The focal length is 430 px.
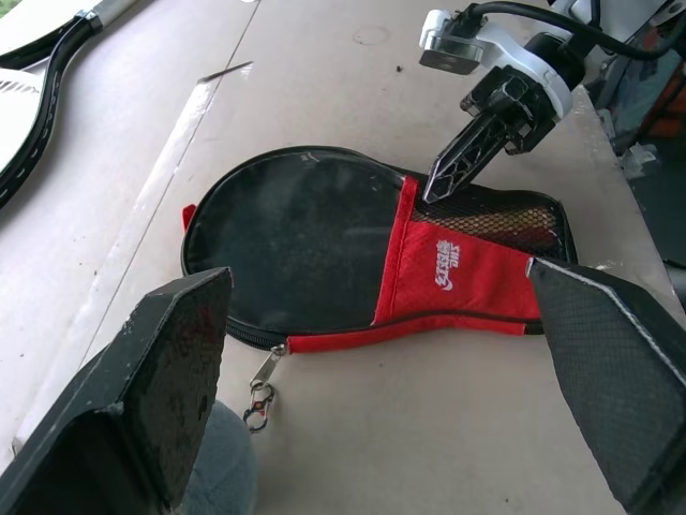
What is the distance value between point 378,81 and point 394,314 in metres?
0.272

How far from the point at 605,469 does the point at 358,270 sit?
0.703ft

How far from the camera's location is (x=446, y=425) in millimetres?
229

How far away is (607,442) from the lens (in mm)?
72

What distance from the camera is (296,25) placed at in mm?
508

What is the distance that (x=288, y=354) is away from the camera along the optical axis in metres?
0.260

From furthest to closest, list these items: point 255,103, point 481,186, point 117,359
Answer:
point 255,103 → point 481,186 → point 117,359

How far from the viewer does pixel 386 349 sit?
0.850 feet

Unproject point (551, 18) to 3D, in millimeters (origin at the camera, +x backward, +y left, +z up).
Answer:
(-243, -121, 141)

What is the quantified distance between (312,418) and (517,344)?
12.9cm

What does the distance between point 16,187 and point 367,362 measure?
34.8 cm

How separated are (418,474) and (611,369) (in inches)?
6.83

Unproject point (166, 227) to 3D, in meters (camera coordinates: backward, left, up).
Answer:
(-0.330, 0.138, 0.026)

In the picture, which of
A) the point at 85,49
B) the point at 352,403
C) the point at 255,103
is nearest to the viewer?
the point at 352,403

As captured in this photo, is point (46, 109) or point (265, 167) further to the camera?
point (46, 109)

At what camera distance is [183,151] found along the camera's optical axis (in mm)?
388

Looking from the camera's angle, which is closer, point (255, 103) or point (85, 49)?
point (255, 103)

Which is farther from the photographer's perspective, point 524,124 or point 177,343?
point 524,124

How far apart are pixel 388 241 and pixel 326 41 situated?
1.009 ft

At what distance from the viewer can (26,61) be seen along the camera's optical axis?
47.9 centimetres

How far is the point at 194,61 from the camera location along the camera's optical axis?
478mm

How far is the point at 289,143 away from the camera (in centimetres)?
38.2

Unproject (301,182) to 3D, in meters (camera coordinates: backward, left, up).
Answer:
(-0.327, 0.032, 0.060)
